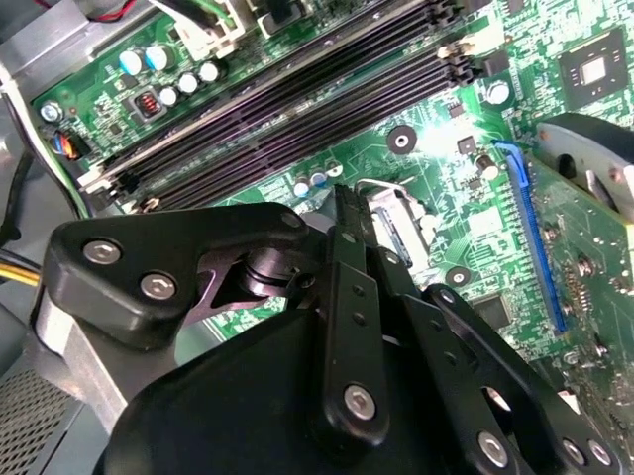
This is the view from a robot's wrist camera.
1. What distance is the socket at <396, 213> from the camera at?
That's 17.1 cm.
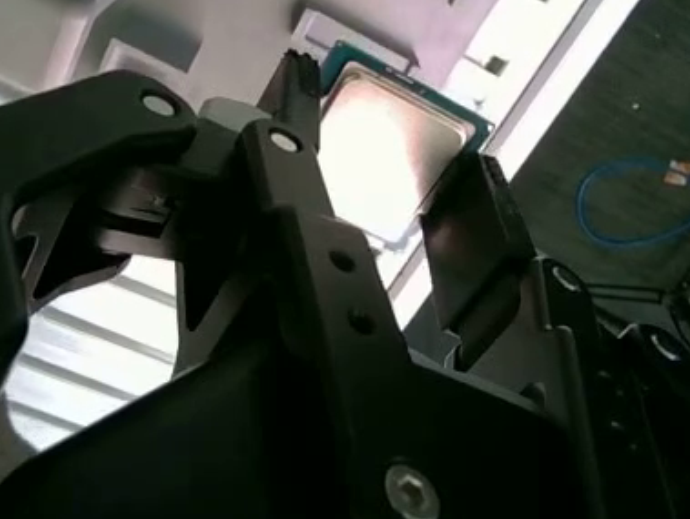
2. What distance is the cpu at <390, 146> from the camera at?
That's 14.7 cm.
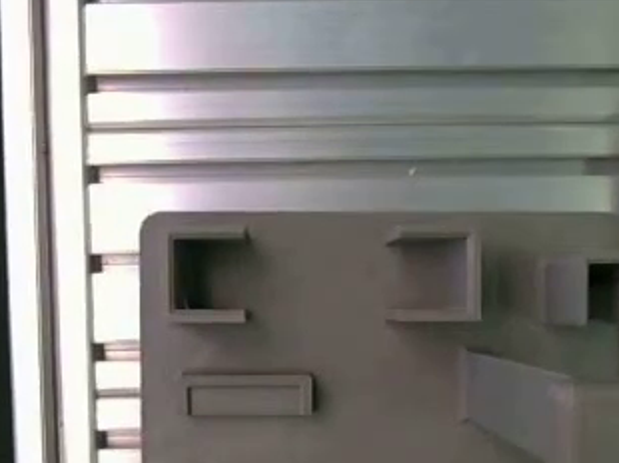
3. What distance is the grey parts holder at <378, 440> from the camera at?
That's 34.5 cm.
